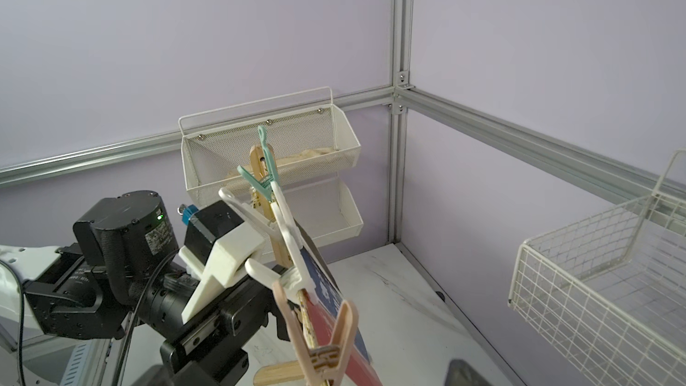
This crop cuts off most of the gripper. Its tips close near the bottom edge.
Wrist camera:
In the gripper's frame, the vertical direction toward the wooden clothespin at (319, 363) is down.
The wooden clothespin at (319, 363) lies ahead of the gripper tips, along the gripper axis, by 0.041 m.
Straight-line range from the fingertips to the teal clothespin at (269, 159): 0.246 m.
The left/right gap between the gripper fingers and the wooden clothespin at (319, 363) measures 0.007 m to the right.
